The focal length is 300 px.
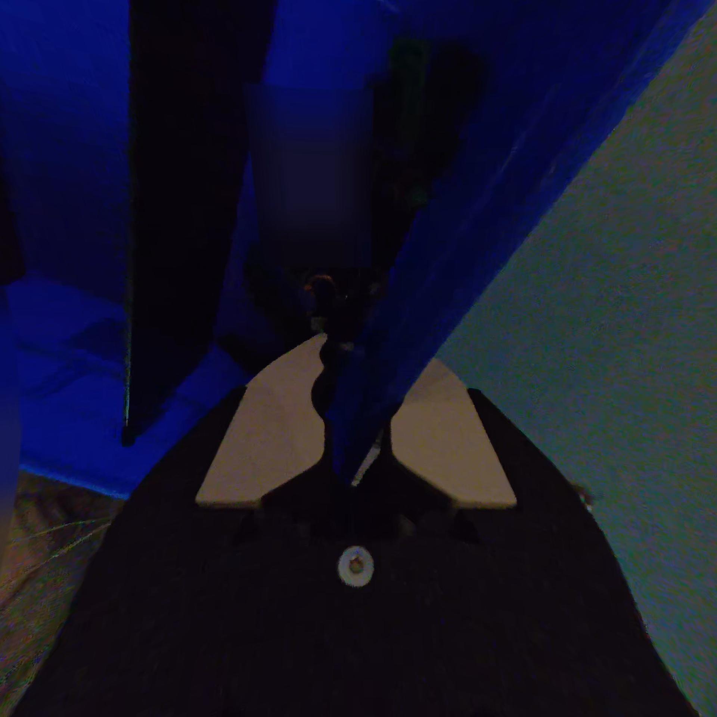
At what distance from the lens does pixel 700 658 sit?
0.14 metres

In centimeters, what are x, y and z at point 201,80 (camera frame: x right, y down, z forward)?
(-5.0, -8.9, 9.7)

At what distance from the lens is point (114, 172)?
0.15 m

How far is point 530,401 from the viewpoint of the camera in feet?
0.52

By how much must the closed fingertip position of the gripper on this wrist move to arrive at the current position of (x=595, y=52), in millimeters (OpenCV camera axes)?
(46, -47, -86)

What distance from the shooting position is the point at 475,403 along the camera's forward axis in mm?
88

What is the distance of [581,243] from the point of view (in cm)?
13.9

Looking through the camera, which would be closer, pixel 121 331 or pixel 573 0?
pixel 573 0

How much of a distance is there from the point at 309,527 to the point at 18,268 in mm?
223

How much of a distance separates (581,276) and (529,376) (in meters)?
0.05

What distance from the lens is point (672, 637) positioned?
0.466 ft

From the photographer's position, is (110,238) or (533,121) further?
(110,238)

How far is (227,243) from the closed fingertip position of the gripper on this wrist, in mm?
84

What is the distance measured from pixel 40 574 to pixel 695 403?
1.910ft

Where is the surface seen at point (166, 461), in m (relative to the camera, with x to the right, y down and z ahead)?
(-0.045, 0.024, 0.070)

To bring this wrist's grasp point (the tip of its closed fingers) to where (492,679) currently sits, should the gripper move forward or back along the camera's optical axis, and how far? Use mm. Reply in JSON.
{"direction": "back", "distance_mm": 104}

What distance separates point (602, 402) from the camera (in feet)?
0.47

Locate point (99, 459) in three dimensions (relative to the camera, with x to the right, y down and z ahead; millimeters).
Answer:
(-115, 45, 133)

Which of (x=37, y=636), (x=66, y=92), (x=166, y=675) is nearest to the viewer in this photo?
(x=166, y=675)

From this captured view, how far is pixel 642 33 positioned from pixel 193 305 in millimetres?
164

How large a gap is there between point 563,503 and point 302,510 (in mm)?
57

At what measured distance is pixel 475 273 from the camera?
0.07 metres

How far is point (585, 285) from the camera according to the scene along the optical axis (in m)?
0.14

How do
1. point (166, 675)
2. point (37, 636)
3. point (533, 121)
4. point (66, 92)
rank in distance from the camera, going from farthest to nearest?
1. point (37, 636)
2. point (66, 92)
3. point (533, 121)
4. point (166, 675)

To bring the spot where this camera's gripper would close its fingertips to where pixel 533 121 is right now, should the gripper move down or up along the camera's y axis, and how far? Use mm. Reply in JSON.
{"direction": "up", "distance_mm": 42}

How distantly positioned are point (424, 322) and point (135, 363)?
11.8cm

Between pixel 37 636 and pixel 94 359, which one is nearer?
pixel 94 359
